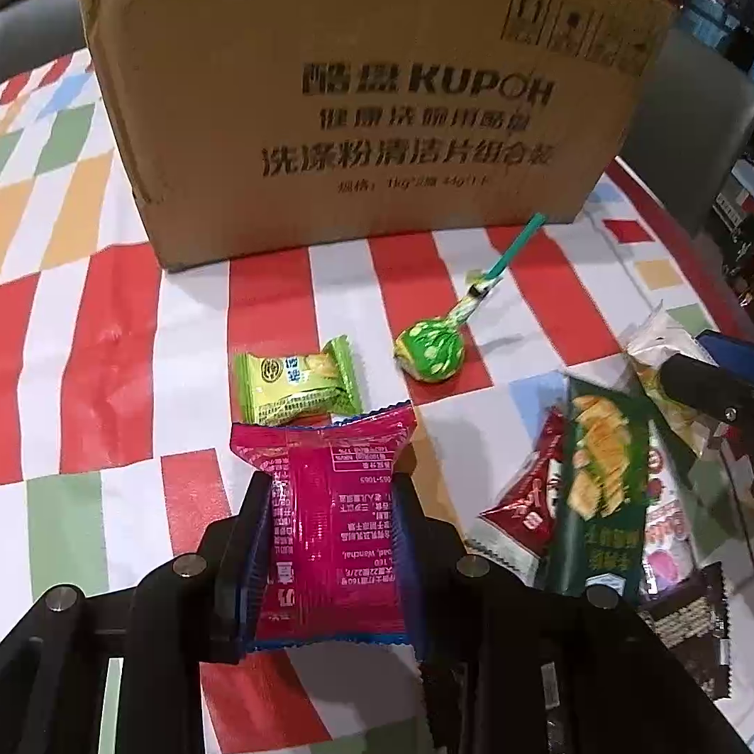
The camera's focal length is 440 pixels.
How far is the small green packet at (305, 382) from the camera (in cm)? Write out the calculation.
Real size: about 4.3 cm
Edges: (238, 394), (354, 374)
Size in pixels = sqrt((354 - 238)^2 + (394 - 374)^2) = 118 px
Distance = focal length * real size / size in pixels = 440 * 4.3 / 118 = 16.0 cm
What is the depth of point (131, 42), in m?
0.092
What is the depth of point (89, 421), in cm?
15.8
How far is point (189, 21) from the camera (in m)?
0.092
